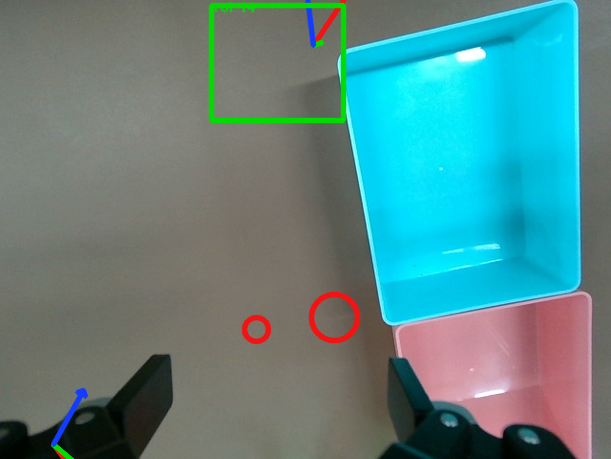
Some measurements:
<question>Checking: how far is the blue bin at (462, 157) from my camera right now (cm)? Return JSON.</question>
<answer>{"estimate_cm": 50.5}</answer>
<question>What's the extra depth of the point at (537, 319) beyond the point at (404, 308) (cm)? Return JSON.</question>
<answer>{"estimate_cm": 7.9}</answer>
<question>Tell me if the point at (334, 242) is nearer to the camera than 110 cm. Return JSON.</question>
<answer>{"estimate": true}</answer>
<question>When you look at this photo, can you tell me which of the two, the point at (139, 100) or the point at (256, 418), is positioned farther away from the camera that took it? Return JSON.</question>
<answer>{"estimate": "point at (256, 418)"}</answer>
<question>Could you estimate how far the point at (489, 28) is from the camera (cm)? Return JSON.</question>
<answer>{"estimate_cm": 40.5}</answer>
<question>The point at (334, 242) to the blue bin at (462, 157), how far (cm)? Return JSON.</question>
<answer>{"estimate_cm": 21.1}</answer>
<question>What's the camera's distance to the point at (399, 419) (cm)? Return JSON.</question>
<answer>{"estimate_cm": 12.9}</answer>
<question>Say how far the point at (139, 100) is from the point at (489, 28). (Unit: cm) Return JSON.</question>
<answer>{"estimate_cm": 43.5}</answer>
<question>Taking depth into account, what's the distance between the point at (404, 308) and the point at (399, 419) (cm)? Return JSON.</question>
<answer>{"estimate_cm": 37.1}</answer>
